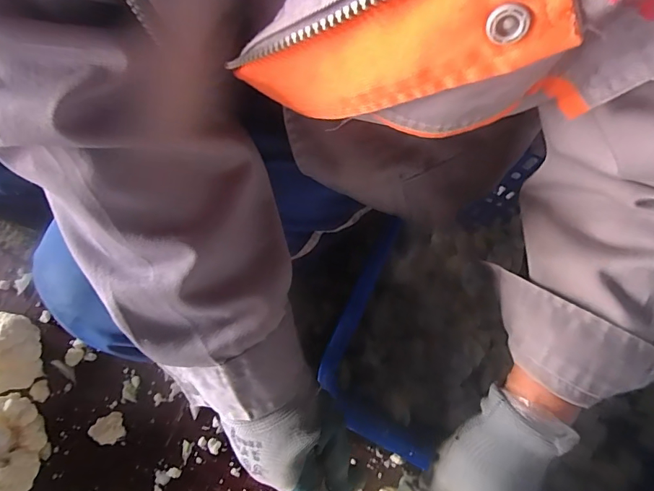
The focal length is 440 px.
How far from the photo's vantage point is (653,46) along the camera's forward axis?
163mm

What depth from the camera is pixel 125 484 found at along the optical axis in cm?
36.2

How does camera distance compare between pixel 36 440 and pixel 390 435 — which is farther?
pixel 390 435

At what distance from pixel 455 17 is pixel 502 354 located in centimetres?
53.4

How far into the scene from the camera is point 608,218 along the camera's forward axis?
302mm

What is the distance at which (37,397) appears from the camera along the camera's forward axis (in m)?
0.375

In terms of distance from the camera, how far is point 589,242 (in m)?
0.304

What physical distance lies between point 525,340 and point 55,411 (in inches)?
15.50

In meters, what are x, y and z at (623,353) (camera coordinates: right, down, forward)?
(0.188, 0.070, 0.290)

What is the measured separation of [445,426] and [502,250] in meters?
0.250

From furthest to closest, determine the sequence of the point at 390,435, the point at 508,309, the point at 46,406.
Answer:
the point at 390,435
the point at 46,406
the point at 508,309

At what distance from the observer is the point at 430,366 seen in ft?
1.981

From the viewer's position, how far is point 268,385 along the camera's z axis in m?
0.278

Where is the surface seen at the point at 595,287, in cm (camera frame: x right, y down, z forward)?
(17.1, 2.7, 29.2)

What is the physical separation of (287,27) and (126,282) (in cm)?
16.5

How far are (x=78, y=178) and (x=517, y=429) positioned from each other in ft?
1.002

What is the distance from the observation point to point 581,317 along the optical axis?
0.958ft

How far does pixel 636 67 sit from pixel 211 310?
0.228m

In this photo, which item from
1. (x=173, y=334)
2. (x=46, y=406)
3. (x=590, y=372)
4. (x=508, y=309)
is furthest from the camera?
(x=46, y=406)

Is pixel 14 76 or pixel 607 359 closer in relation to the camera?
pixel 14 76

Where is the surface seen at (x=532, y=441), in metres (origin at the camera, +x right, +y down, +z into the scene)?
(0.133, 0.128, 0.290)

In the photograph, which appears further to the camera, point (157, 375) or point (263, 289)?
point (157, 375)

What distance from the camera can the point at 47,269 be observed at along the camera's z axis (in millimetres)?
305
